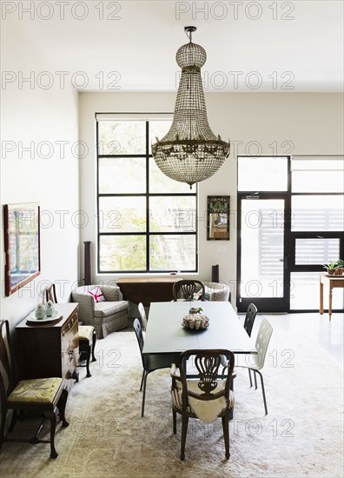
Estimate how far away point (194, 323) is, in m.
4.086
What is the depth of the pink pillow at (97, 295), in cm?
661.3
